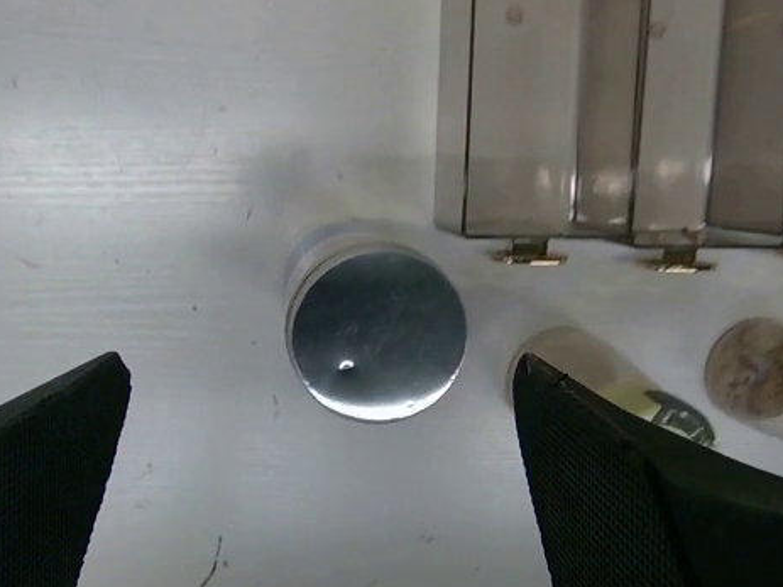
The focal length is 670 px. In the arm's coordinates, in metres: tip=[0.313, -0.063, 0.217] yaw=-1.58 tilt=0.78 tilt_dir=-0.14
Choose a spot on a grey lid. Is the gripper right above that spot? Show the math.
Grey lid: at (379, 330)
Going straight down, the gripper lands at: (300, 320)
Gap right in the picture ≈ 0.025 m
Gap up in the picture ≈ -0.004 m
Picture right, in the arm's axes = (cos(yaw), sin(yaw)) = (cos(-1.58), sin(-1.58)) = (-0.009, -1.000)
Picture up, in the arm's axes = (-sin(yaw), cos(yaw)) = (1.000, -0.009)
Move = gap right · picture right + gap up · picture up = 0.025 · (-0.009, -1.000) + (-0.004) · (1.000, -0.009) = (-0.004, -0.025) m
Target = tip + move = (0.313, -0.063) + (-0.004, -0.025) = (0.309, -0.088) m
Distance to move = √((-0.004)² + (-0.025)²) = 0.025 m
Lined up (within 0.02 m)? 0.025 ≥ 0.02, so no
